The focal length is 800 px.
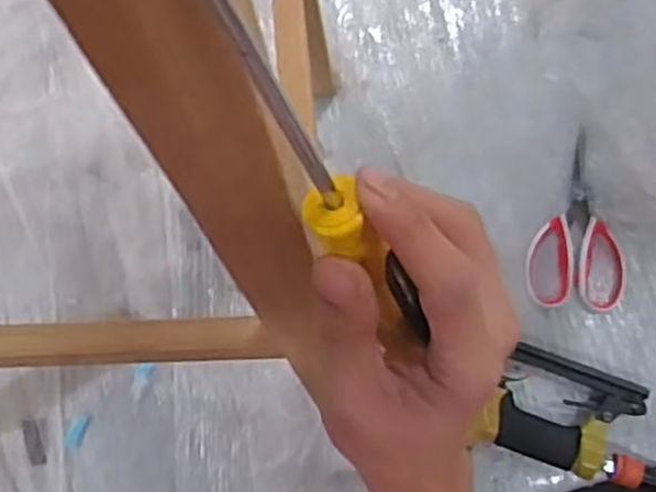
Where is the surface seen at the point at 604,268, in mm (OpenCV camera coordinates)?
(281, 23, 793)

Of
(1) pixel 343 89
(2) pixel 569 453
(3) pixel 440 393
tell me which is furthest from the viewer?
(1) pixel 343 89

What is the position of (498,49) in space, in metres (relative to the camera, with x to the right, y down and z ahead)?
(0.177, -0.203, 0.819)

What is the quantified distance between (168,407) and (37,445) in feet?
0.430

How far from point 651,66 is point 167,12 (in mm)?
711

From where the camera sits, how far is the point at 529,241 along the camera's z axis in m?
0.802

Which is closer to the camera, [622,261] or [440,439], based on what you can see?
[440,439]

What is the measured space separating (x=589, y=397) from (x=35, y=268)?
0.564 metres

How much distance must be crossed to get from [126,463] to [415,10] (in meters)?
0.546

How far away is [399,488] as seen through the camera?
0.327 meters

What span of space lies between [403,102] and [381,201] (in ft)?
1.919

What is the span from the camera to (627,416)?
0.769 meters

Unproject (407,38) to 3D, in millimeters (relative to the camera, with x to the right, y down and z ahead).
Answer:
(84, -217, 835)

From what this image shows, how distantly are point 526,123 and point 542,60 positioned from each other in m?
0.069

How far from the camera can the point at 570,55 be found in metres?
0.807

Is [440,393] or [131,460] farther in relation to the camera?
[131,460]

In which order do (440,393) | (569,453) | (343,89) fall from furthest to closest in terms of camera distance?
(343,89), (569,453), (440,393)

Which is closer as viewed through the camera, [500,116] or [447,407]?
[447,407]

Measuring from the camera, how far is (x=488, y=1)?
83.0cm

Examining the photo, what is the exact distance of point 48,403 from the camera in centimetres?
80.7

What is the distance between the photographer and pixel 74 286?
818 mm

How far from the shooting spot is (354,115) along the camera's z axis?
83.1 centimetres

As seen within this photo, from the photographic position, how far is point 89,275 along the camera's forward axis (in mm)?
817
